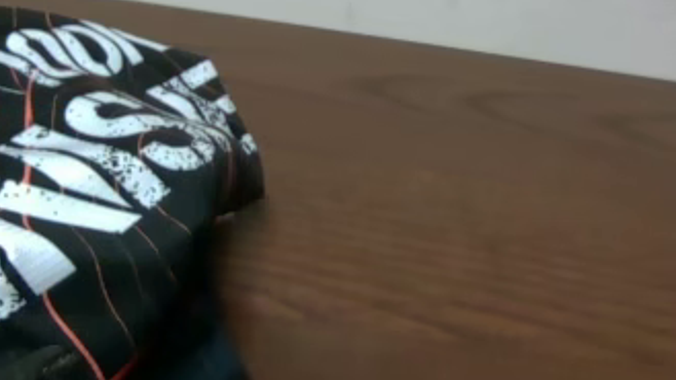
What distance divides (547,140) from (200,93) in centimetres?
26.8

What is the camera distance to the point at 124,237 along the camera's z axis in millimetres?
205

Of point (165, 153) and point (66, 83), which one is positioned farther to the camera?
point (66, 83)

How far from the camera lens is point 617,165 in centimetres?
45.9

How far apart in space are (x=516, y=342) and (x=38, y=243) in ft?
0.73

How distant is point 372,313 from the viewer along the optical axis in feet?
1.09

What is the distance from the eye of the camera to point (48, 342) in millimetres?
187

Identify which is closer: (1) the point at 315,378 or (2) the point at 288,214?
(1) the point at 315,378

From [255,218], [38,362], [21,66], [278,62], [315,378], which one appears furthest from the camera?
[278,62]

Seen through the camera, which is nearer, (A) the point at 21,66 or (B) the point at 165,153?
(B) the point at 165,153

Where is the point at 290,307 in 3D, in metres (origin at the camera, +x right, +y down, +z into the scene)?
(-0.022, 0.056, 0.332)

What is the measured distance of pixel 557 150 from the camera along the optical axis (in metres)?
0.47

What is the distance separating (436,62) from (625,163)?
185 mm

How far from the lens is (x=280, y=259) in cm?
35.6

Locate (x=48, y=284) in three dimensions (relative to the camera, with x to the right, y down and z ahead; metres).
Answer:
(-0.076, 0.025, 0.187)

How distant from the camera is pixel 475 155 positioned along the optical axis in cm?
45.3

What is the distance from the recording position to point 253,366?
0.989 feet

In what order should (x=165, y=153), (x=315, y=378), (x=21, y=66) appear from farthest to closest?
1. (x=315, y=378)
2. (x=21, y=66)
3. (x=165, y=153)

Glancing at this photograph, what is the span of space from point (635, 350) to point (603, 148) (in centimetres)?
19.5

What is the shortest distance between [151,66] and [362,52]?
0.29m

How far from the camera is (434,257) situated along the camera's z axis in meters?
0.37

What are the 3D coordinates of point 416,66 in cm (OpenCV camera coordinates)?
(6.7, -10.5, 55.6)

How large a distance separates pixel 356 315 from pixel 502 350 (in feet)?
0.23
